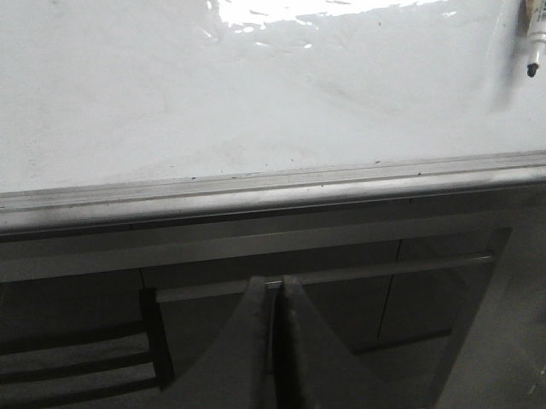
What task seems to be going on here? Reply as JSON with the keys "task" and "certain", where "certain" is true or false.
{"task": "possibly writing or drawing on a white surface", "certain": false}
Check whether the distance from the camera to the spot at pixel (525, 95) is below 55 cm. Return a boolean.
True
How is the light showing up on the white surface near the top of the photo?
As a bright, glossy glare
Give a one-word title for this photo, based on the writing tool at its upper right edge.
Marker
